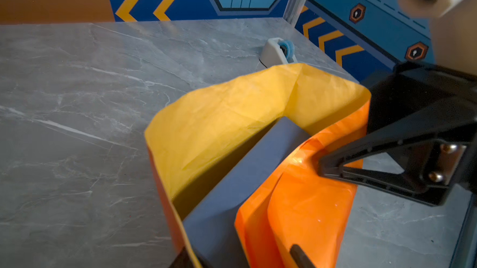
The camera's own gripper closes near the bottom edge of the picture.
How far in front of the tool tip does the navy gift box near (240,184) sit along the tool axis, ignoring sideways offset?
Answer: 1.4 in
